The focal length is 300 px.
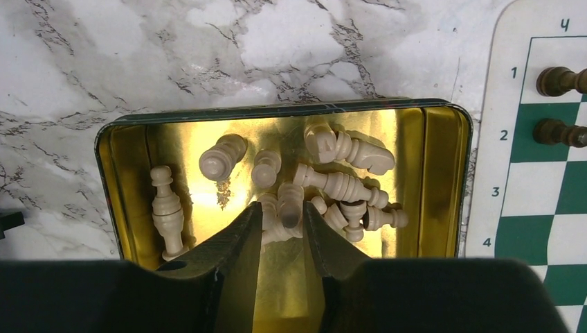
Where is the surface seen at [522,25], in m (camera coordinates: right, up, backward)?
(0.130, 0.083, -0.170)

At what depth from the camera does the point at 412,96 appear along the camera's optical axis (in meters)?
0.18

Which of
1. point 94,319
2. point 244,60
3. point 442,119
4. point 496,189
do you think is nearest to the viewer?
point 94,319

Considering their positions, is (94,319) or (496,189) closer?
(94,319)

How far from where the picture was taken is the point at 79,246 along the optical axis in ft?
0.67

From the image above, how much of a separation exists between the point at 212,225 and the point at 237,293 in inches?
4.70

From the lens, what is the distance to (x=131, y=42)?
17.0cm

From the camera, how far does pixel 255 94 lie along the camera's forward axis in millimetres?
179

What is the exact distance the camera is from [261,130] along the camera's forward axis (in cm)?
18.2

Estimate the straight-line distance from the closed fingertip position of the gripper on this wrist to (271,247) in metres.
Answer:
0.06

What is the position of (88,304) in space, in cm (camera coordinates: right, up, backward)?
(-2.2, -1.4, -3.1)

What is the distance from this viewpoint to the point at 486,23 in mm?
170

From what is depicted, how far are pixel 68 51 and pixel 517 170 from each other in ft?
0.93

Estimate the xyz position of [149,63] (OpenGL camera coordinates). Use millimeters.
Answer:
(-85, 62, -173)

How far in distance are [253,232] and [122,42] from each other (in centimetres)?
14.0

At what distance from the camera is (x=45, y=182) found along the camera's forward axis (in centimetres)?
19.1

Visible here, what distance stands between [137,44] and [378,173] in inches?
6.22

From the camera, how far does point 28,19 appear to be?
6.56 inches

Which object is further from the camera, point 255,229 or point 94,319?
point 255,229

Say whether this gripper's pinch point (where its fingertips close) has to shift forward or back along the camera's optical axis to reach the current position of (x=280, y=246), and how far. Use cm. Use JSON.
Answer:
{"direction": "forward", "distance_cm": 5.3}

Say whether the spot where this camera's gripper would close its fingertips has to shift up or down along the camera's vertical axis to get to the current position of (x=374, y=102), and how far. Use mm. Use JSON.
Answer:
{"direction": "up", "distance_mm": 49}

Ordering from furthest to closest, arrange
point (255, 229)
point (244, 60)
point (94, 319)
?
point (244, 60), point (255, 229), point (94, 319)

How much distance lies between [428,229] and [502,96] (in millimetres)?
92

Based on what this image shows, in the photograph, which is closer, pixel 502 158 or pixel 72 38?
pixel 72 38

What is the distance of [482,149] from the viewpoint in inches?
7.41

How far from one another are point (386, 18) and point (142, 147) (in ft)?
0.52

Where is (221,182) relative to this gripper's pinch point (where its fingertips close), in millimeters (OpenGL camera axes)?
(-40, 11, -41)
